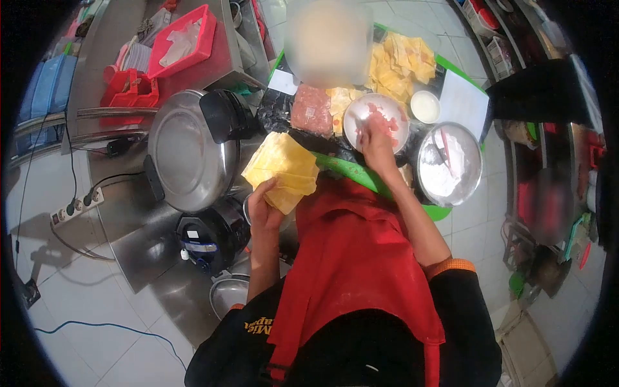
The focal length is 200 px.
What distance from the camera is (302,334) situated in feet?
0.590

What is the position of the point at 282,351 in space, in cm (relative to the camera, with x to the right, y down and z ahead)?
(-2.9, 16.1, 16.6)

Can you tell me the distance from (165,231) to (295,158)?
2.461 feet

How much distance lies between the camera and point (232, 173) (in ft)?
1.607

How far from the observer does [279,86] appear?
1.675 ft

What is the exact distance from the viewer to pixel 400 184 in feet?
1.218

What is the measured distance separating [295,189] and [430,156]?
41.5cm

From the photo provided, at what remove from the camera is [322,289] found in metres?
0.242

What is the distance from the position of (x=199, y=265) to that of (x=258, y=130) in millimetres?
631

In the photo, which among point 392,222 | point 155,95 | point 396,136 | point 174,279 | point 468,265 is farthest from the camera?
point 174,279

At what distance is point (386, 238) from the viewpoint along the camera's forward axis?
1.167 ft

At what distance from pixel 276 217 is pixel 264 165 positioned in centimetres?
10.6

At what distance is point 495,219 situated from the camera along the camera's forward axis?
1.248 m

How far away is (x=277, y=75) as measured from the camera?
0.498 metres

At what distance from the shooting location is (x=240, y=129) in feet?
1.434

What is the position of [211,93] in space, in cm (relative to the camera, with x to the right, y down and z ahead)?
(-24.4, -26.8, 39.3)

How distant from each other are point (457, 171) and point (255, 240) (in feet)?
1.916

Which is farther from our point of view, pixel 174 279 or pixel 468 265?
pixel 174 279

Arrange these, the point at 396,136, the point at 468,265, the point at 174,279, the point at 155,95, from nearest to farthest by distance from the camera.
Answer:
1. the point at 468,265
2. the point at 396,136
3. the point at 155,95
4. the point at 174,279

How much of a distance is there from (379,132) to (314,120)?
198 mm

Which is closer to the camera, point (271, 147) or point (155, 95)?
point (271, 147)

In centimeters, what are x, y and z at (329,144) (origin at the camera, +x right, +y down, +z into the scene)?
(5.2, -15.7, 53.5)
